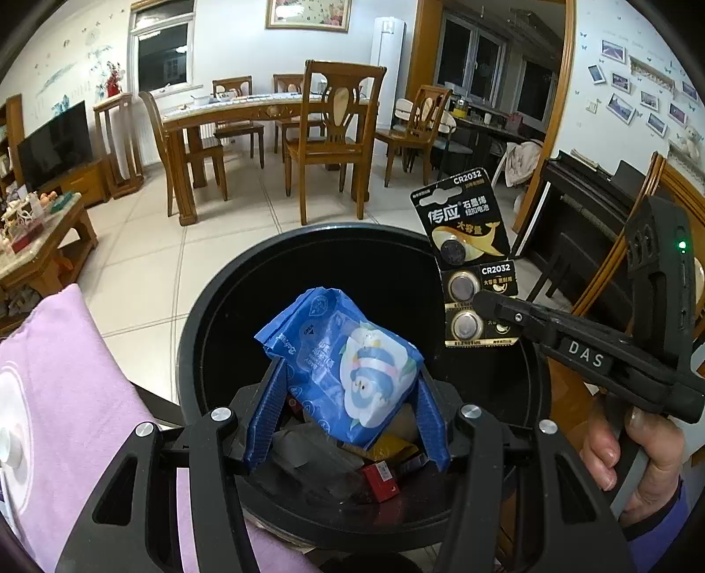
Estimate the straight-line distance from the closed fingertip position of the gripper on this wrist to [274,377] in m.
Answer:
0.04

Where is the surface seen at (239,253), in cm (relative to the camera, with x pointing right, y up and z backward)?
(-59.4, 23.1, -141.7)

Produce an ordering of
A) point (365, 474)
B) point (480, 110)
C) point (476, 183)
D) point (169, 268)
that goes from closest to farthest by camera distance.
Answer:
point (476, 183)
point (365, 474)
point (169, 268)
point (480, 110)

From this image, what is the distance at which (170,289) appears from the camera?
1.17 m

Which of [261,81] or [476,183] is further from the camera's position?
[261,81]

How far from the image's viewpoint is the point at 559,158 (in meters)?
1.10

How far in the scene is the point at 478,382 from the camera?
0.795ft

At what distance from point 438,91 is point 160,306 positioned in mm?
2675

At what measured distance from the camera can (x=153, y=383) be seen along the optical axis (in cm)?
81.7

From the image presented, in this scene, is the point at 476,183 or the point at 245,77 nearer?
the point at 476,183

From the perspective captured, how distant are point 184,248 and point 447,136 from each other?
2.44 m

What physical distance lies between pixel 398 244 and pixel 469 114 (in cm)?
326.7

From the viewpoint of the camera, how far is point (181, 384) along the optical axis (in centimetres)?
13.2

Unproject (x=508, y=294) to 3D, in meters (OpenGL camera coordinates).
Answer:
(0.122, 0.001, -0.179)

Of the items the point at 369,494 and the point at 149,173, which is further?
the point at 149,173

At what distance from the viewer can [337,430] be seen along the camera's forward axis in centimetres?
10.2

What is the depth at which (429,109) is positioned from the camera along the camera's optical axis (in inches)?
79.35

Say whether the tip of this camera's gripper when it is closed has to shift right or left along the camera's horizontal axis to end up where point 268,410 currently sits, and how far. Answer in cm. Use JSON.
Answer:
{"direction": "left", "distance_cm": 2.7}

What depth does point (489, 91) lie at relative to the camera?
119.82 inches

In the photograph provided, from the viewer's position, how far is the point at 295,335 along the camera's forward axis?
0.416ft

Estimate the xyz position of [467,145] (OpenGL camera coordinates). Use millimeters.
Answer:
(1274, 1571, -2350)

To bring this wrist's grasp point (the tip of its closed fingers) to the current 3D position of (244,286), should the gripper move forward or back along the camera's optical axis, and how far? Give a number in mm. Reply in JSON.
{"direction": "forward", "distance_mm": 84}

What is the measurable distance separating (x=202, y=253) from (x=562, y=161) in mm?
2208

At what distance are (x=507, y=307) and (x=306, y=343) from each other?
0.14 meters

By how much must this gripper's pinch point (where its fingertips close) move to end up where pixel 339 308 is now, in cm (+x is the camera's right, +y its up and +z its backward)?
(-0.3, 2.8, -0.6)

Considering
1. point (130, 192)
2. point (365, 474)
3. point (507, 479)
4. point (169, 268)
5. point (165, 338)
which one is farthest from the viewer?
point (130, 192)

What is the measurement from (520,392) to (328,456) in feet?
0.84
